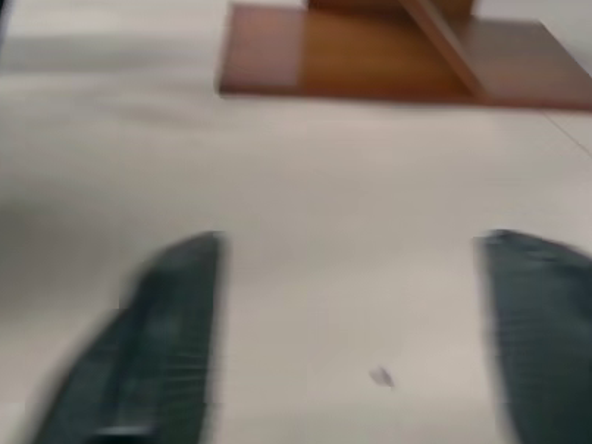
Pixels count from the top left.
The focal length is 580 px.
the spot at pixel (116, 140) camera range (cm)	36
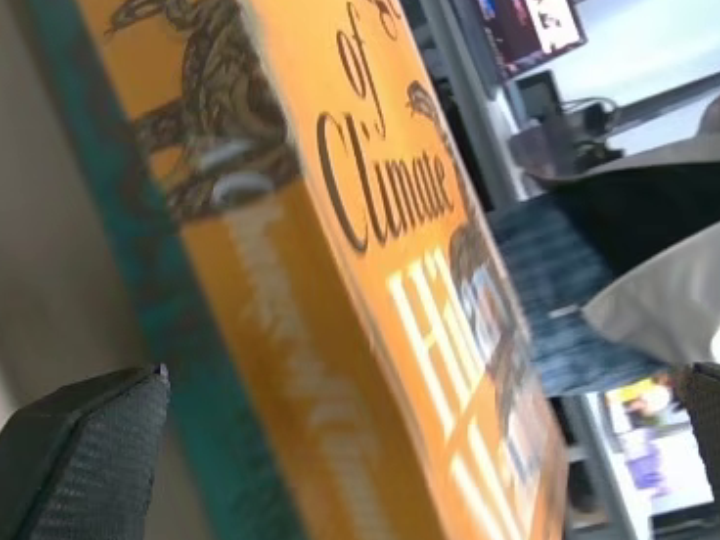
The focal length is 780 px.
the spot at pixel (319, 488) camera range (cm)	14
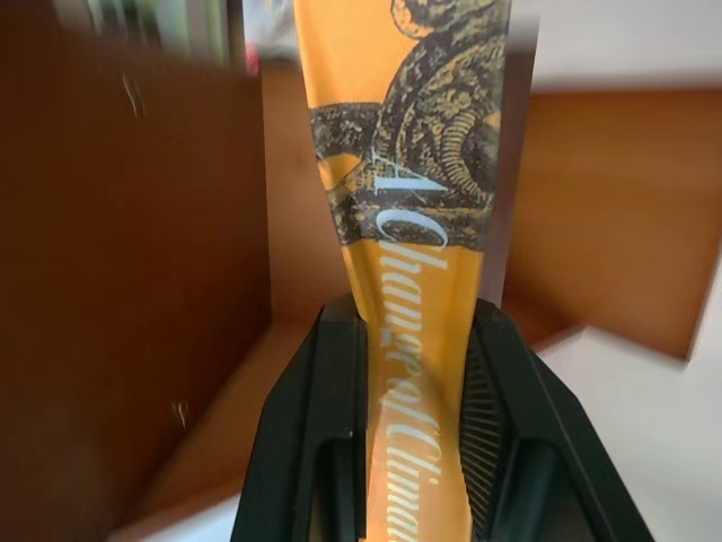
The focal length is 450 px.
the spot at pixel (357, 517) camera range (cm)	6
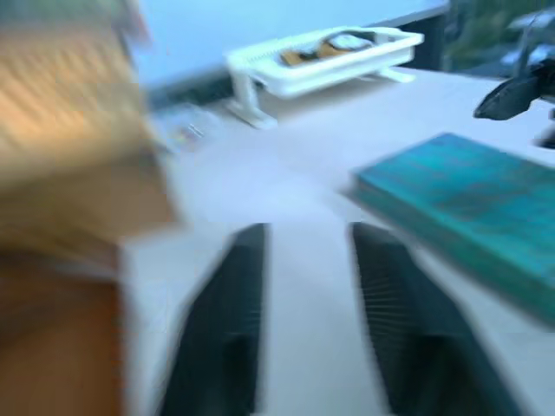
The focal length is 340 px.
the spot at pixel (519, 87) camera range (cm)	27
